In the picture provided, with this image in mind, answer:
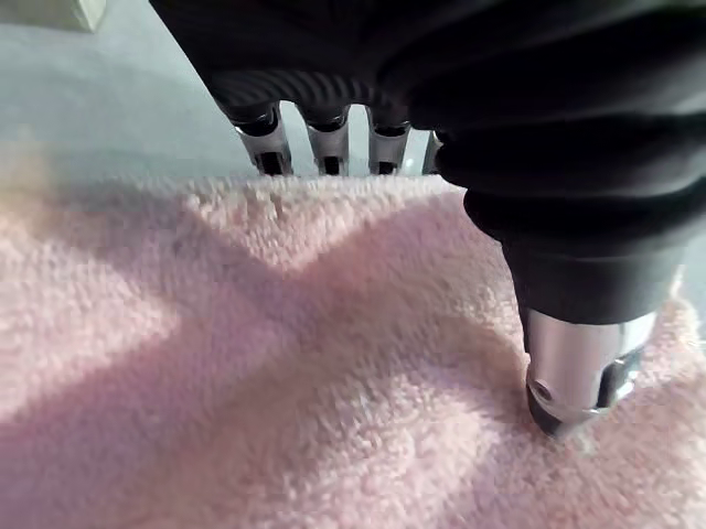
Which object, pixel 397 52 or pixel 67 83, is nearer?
pixel 397 52

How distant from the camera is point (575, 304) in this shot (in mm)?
71

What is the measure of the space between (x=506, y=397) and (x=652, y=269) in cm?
4.9

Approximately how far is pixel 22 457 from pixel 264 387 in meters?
0.07

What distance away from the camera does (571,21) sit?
0.04 meters

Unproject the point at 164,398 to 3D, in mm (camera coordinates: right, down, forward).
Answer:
(-68, 42, 112)

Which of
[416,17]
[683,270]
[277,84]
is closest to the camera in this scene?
[416,17]

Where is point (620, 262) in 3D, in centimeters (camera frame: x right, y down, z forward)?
(4.8, -0.2, 6.1)

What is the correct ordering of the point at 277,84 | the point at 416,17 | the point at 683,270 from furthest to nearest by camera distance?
the point at 683,270 → the point at 277,84 → the point at 416,17

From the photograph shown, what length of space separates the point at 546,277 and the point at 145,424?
12.7cm

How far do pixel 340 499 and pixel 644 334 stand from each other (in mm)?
95

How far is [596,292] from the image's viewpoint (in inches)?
2.64

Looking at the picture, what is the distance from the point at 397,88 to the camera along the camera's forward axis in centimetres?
6.6

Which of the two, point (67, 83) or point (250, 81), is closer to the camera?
point (250, 81)

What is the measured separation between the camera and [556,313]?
7.5 cm

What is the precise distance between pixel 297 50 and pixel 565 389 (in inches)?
4.05

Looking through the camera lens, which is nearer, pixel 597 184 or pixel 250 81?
pixel 597 184

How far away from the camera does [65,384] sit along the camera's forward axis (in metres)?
0.11

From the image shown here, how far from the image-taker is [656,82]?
0.04 metres

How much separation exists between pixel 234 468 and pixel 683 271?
185mm

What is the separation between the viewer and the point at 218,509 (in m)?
0.10

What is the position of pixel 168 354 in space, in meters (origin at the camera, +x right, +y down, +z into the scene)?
(-0.069, 0.028, 0.117)

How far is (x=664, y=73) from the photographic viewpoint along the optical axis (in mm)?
42
